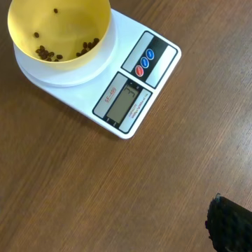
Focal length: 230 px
[request] How far must the end effector move forward until its tips are level with the scale located at (141, 83)?
[reply] Approximately 23.2 cm.
[request] am i left of the scale located at (141, 83)
True or false?
[reply] True.
